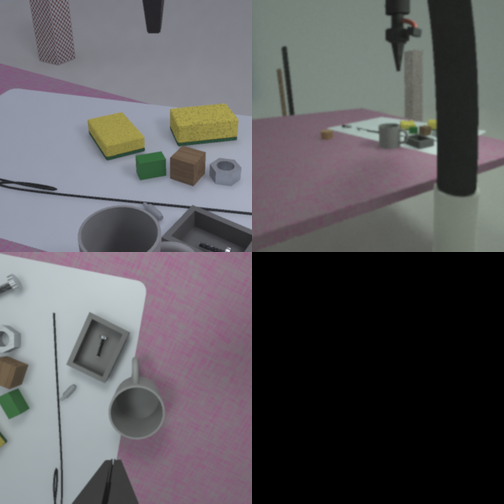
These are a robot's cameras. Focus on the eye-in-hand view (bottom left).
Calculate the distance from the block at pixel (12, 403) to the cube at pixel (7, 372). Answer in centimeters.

5.3

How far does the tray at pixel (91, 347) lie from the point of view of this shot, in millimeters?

368

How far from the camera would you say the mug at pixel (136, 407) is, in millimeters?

380

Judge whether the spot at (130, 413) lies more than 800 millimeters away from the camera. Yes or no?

no

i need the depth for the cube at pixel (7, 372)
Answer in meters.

0.349

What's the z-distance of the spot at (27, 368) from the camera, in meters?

0.385

